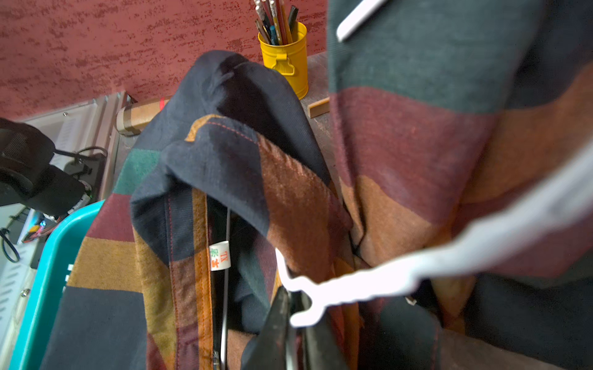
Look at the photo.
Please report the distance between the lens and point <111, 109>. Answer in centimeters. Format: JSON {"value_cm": 50.5}
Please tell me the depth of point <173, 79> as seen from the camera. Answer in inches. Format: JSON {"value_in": 21.8}
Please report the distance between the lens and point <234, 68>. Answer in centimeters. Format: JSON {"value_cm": 14.5}
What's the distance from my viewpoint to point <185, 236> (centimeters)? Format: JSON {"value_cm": 13.6}
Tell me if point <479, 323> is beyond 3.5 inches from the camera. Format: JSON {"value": true}
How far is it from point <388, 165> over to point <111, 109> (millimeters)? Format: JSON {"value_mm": 657}
